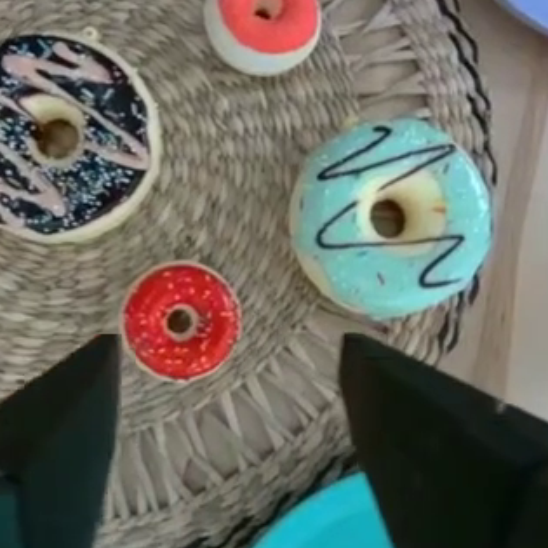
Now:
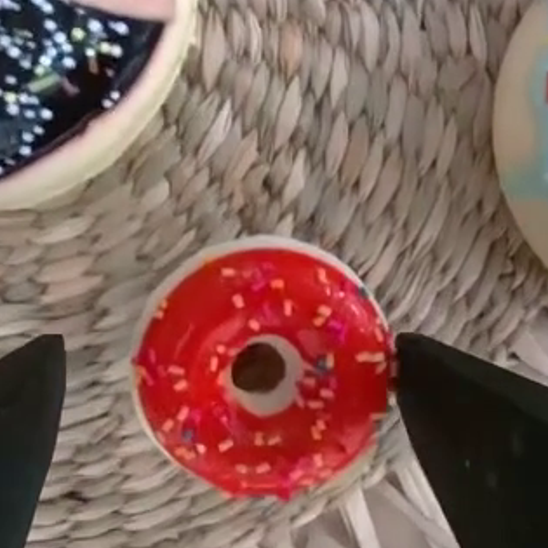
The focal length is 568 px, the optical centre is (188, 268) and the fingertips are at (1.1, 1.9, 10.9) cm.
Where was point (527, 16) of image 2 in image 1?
[300, 173]
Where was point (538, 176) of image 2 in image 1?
[299, 240]
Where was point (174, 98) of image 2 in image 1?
[147, 198]
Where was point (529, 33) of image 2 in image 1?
[299, 181]
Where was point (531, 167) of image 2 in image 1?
[297, 236]
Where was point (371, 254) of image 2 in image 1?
[234, 274]
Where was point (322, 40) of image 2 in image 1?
[216, 175]
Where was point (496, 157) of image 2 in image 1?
[290, 232]
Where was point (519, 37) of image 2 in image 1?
[297, 181]
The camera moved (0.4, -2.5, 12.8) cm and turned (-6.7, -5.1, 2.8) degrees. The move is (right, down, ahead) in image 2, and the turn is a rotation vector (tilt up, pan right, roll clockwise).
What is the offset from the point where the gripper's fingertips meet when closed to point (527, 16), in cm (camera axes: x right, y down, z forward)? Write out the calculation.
In image 1: (300, 173)
Lens distortion: small
With the camera's turn undone = (300, 173) rotated by (6.7, 5.1, -2.8) degrees = (351, 93)
Shift in x = 351 − 527 = -176 px
Pixels from centre = 351 − 188 = 163 px
Depth = (focal length × move right − pixels from centre × move ahead) / shift = (568 × 0.4 − 163 × 12.8) / (-176) = (227.2 − 2086.4) / (-176) = -1859.2 / (-176) = 10.6 cm
Right of the camera = (x − centre x) × depth / focal length = (527 − 188) × 10.6 / 568 = 6.3 cm
Down from the camera = (y − centre y) × depth / focal length = (16 − 268) × 10.6 / 568 = -4.7 cm
Offset = (right, down, depth) − fingertips = (6.3, -4.7, 10.6) − (1.1, 1.9, 10.9) = (5.2, -6.6, -0.3) cm
Would the fingertips close on that exact spot? no
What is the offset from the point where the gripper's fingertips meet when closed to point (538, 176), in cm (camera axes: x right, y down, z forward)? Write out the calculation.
In image 1: (299, 240)
Lens distortion: small
With the camera's turn undone = (299, 240) rotated by (6.7, 5.1, -2.8) degrees = (351, 164)
Shift in x = 351 − 538 = -187 px
Pixels from centre = 351 − 188 = 163 px
Depth = (focal length × move right − pixels from centre × move ahead) / shift = (568 × 0.4 − 163 × 12.8) / (-187) = (227.2 − 2086.4) / (-187) = -1859.2 / (-187) = 9.9 cm
Right of the camera = (x − centre x) × depth / focal length = (538 − 188) × 9.9 / 568 = 6.1 cm
Down from the camera = (y − centre y) × depth / focal length = (176 − 268) × 9.9 / 568 = -1.6 cm
Offset = (right, down, depth) − fingertips = (6.1, -1.6, 9.9) − (1.1, 1.9, 10.9) = (5.0, -3.5, -1.0) cm
Would the fingertips close on that exact spot? no
